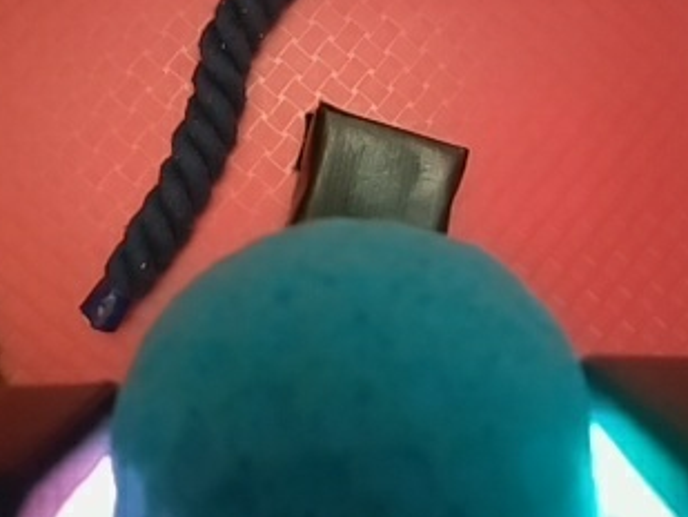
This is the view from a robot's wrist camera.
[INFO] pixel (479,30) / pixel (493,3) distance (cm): 1
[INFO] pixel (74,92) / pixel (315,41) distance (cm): 7
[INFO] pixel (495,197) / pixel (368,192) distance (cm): 5
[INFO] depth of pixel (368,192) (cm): 21
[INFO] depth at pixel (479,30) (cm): 23
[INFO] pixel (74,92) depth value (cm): 21
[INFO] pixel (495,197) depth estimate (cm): 23
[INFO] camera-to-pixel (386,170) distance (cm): 21
